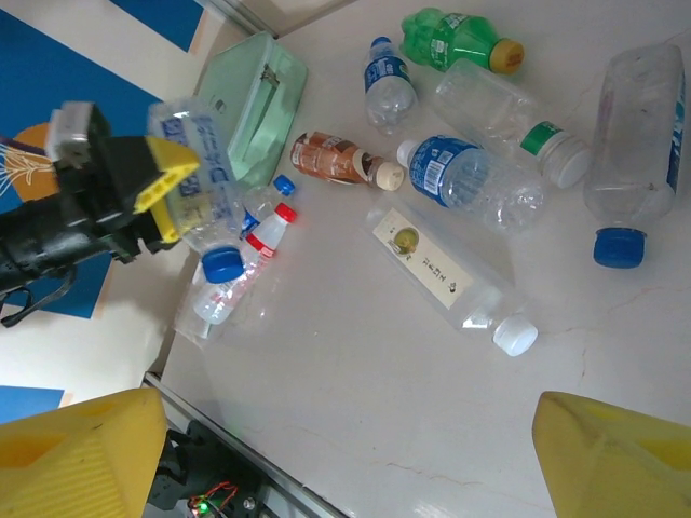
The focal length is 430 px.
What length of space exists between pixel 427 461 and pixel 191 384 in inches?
17.48

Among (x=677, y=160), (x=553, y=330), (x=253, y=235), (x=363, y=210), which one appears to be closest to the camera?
(x=677, y=160)

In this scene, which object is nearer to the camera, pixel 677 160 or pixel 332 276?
pixel 677 160

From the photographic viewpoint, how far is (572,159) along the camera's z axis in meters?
0.34

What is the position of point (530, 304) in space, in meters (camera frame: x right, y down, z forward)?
(0.160, 0.039, 0.362)

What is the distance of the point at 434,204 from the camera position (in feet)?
1.52

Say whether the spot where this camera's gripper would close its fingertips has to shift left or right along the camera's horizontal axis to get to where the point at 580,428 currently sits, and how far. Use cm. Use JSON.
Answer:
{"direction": "right", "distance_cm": 4.2}

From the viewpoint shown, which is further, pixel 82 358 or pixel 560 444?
pixel 82 358

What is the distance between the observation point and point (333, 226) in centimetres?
56.7

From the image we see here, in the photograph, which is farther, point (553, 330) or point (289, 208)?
point (289, 208)

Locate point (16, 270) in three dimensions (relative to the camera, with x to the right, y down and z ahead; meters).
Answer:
(-0.246, 0.008, 0.316)

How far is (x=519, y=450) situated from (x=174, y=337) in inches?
26.10

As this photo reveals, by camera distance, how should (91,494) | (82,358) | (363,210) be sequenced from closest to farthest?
1. (91,494)
2. (363,210)
3. (82,358)

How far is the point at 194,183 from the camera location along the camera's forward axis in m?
0.33

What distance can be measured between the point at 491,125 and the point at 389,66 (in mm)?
177

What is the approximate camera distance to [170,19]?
2.546 ft

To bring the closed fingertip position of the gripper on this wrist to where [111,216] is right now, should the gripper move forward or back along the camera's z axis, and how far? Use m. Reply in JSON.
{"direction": "forward", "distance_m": 0.208}

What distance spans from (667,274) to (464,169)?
173 mm

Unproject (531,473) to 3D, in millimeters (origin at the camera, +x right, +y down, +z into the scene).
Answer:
(145, 165, 324)

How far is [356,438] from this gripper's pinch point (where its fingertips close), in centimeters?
38.1

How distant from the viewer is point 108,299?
74.6cm

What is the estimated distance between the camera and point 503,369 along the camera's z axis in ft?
1.19

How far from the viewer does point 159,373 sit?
2.593 feet

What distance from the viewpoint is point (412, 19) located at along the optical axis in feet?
1.61

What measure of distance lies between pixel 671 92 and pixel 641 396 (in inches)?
8.41

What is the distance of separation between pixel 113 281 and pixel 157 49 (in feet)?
1.40

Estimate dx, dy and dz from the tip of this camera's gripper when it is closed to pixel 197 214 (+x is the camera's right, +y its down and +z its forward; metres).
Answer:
(-0.115, -0.068, 0.234)
